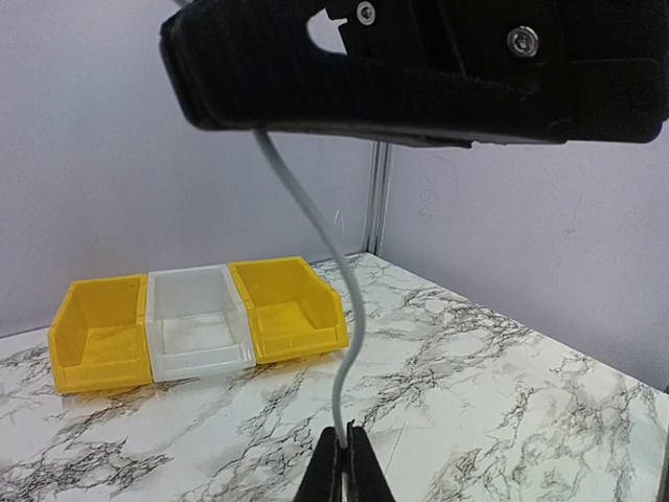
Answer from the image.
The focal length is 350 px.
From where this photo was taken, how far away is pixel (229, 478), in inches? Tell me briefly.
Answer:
From the lens, pixel (229, 478) is about 10.4 inches away.
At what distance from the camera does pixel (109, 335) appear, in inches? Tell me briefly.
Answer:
Seen from the camera, pixel (109, 335) lies at a depth of 16.8 inches.
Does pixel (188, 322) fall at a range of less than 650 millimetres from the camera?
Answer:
yes
